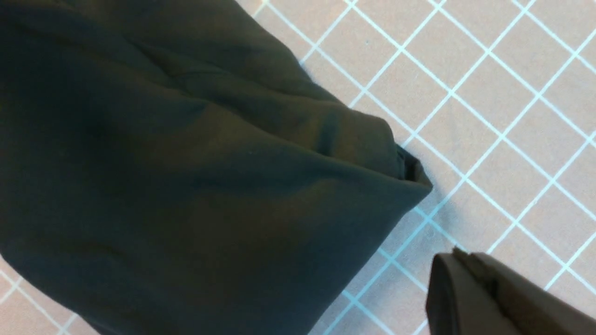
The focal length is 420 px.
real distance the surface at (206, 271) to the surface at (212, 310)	0.026 meters
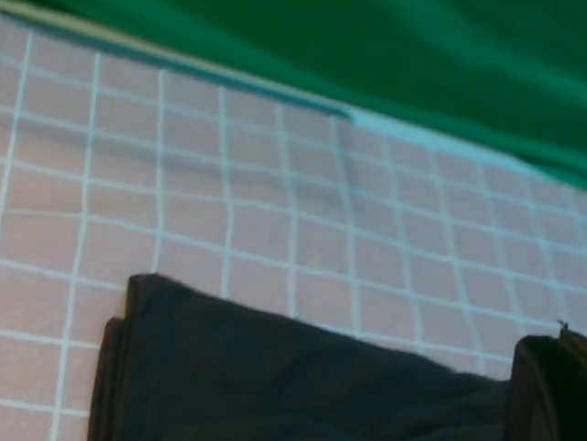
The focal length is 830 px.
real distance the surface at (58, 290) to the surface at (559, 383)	0.406 meters
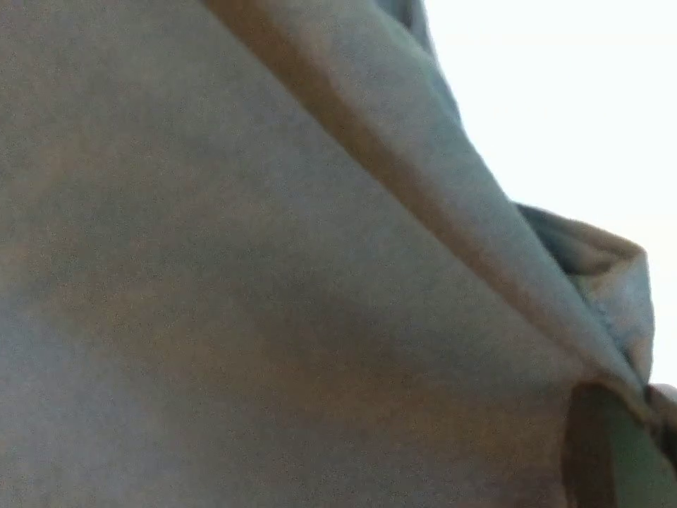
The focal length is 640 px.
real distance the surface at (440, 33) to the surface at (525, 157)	0.052 meters
